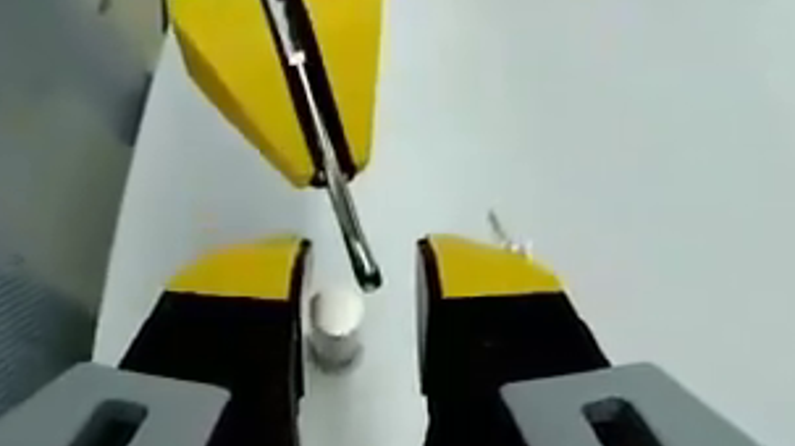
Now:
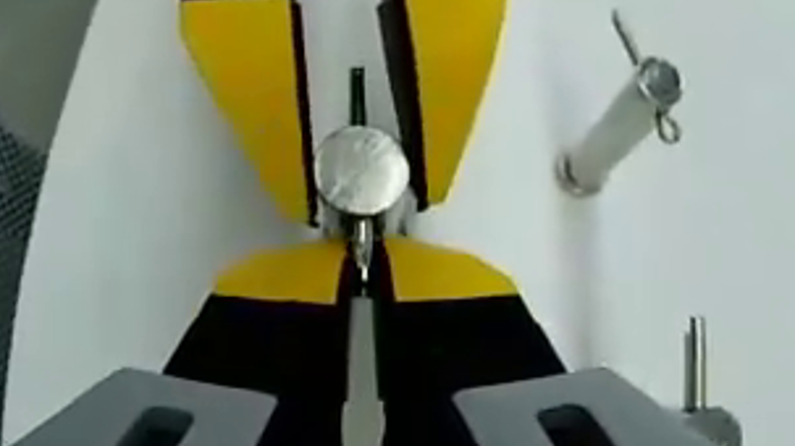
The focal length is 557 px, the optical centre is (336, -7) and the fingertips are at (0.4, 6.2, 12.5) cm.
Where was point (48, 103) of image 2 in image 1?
[96, 260]
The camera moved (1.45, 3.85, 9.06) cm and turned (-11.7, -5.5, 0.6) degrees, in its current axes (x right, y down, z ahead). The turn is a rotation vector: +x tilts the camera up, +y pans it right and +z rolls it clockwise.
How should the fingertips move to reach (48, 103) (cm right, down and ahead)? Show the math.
Match in image 1: (96, 260)
Lens distortion: too large to triangulate
Depth by eye ≈ 23.4 cm
Right of the camera ≈ -13.6 cm
Down from the camera ≈ 5.2 cm
Offset = (right, down, depth) − fingertips = (-13.6, 5.2, 23.4) − (0.4, 6.2, 12.5) = (-14.0, -1.0, 10.9) cm
If I closed now, would that point be between the fingertips? no
